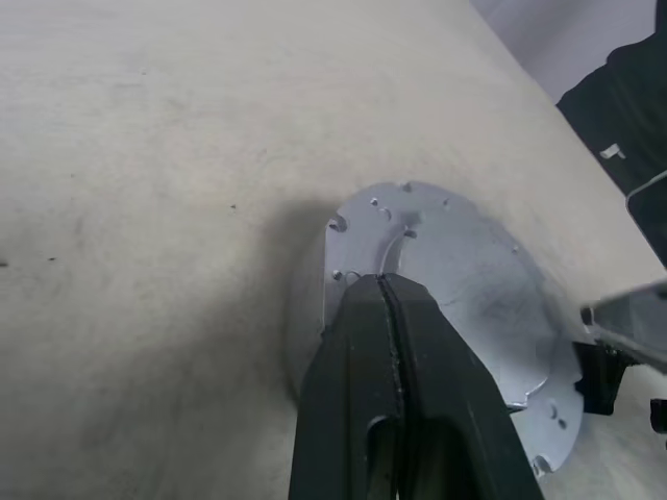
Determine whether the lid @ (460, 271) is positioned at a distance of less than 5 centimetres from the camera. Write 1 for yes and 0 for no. 0
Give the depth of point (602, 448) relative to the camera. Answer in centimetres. 16.0 centimetres
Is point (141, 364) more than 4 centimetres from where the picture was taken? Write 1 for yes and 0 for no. 1
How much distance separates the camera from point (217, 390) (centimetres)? 9.3 centimetres
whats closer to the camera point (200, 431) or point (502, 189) point (200, 431)
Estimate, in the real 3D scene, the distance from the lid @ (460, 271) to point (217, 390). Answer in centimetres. 7.7 centimetres
